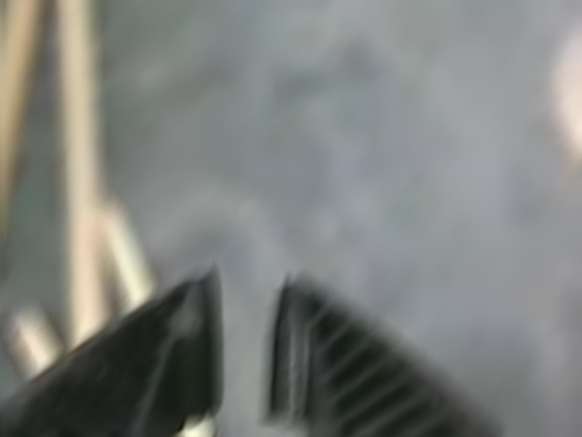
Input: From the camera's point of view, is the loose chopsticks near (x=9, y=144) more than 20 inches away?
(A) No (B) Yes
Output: (A) No
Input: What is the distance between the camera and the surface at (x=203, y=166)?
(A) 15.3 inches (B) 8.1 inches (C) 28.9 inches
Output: (B) 8.1 inches
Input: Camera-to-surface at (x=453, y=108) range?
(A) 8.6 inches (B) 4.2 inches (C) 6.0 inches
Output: (A) 8.6 inches
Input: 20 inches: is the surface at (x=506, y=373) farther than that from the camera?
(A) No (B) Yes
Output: (A) No
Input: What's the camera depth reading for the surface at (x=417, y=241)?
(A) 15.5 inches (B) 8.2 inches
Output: (B) 8.2 inches
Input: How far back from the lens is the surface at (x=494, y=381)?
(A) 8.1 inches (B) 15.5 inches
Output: (A) 8.1 inches
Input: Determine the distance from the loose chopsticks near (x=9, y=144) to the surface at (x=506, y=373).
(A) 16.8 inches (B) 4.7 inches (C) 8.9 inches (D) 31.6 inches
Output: (B) 4.7 inches
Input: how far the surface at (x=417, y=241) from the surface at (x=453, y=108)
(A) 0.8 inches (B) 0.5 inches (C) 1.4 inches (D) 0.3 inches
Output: (C) 1.4 inches
